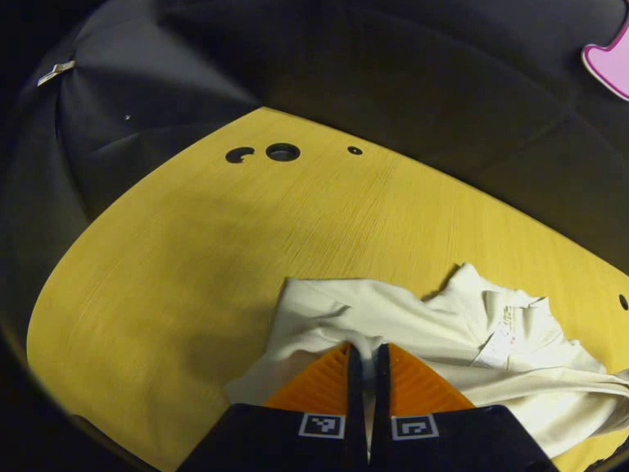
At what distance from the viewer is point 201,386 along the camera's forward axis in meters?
0.18

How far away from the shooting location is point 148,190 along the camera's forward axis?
31.9 centimetres

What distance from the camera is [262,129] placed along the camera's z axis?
444 mm

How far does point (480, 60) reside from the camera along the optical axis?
0.18m

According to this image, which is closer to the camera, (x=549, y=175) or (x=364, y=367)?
(x=364, y=367)

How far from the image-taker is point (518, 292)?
0.26 metres

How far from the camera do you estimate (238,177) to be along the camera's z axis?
1.171 feet

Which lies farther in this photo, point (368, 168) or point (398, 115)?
point (368, 168)

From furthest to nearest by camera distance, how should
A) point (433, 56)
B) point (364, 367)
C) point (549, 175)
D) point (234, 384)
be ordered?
point (549, 175) > point (433, 56) > point (234, 384) > point (364, 367)

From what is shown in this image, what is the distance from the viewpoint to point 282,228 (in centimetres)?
31.0

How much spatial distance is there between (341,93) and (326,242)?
26.2 cm

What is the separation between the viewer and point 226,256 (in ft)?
0.90

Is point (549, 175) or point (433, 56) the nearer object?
point (433, 56)

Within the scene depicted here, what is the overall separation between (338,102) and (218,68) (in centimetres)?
24.0

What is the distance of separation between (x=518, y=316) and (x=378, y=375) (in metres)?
0.27

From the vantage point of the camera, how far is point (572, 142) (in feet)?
0.63

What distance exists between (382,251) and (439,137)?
22.2cm

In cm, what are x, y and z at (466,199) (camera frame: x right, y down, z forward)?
(25.9, -7.3, 39.3)

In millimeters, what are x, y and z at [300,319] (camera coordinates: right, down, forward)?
(-15, 84, 222)

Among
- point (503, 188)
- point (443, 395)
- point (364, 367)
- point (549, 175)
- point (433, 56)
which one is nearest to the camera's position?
point (443, 395)

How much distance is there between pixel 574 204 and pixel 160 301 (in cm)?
61.7

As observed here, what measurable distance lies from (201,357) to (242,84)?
48.2 cm

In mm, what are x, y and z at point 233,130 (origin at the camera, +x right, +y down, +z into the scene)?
(-158, -214, 434)
